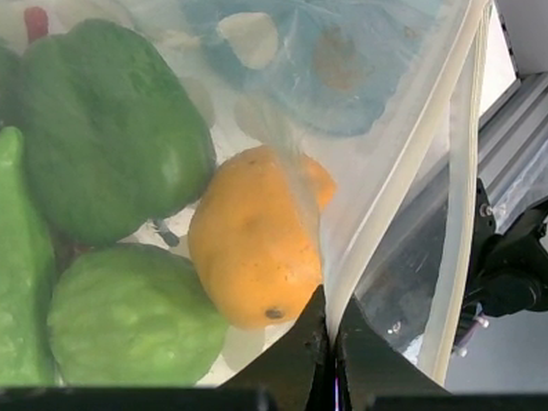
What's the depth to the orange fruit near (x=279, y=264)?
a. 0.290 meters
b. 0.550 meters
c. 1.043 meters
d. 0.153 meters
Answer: d.
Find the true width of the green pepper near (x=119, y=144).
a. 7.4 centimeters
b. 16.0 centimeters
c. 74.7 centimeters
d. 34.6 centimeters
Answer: a.
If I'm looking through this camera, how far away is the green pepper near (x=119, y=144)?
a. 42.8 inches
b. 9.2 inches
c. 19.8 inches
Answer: b.
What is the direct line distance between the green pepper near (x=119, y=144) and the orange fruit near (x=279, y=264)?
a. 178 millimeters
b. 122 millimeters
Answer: b.
